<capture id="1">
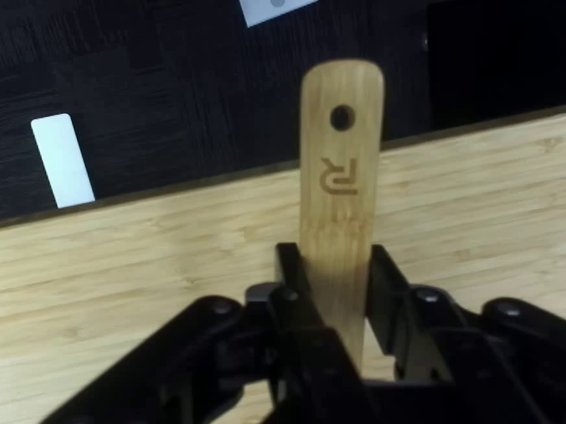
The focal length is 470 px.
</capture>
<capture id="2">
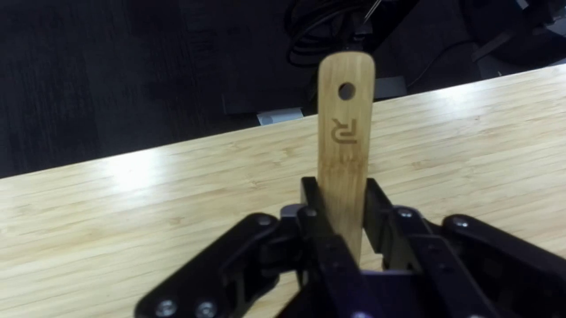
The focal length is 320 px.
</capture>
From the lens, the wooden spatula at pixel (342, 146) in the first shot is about 14 cm away.
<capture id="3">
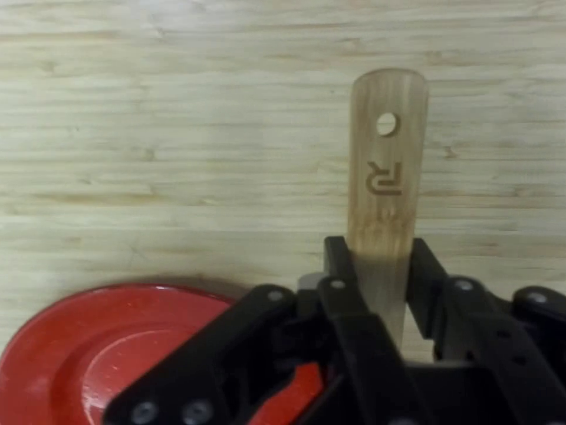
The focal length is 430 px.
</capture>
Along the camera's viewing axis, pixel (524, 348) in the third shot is 9 cm out.
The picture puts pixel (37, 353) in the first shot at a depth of 23 cm.
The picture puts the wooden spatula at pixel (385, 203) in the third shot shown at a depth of 15 cm.
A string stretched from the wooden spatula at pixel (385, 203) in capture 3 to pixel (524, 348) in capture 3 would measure 7 cm.
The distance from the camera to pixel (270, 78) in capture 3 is 23 cm.
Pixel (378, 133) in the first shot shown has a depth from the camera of 14 cm.
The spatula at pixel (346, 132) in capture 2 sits 15 cm from the camera.
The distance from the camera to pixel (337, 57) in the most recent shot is 22 cm.
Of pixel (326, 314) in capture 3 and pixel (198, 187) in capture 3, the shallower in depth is pixel (326, 314) in capture 3.
